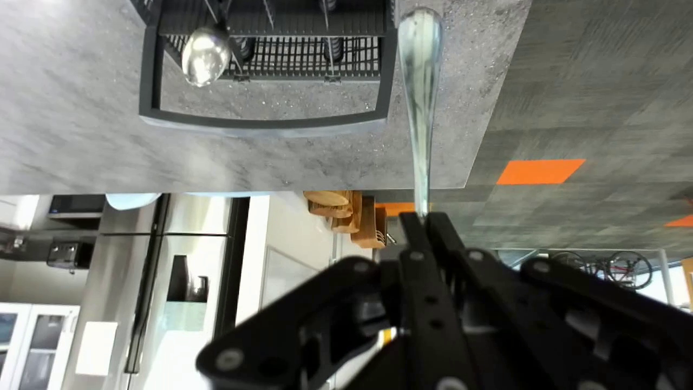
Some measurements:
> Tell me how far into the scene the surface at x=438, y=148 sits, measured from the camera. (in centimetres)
About 88.7 centimetres from the camera.
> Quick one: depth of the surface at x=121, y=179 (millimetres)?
Looks like 1206 millimetres.
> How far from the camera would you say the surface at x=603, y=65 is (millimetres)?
Looks like 2105 millimetres.
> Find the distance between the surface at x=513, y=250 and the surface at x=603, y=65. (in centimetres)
Best guess: 551.0 centimetres.
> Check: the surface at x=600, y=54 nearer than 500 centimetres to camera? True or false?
true
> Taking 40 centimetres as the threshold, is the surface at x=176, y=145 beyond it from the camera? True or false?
true
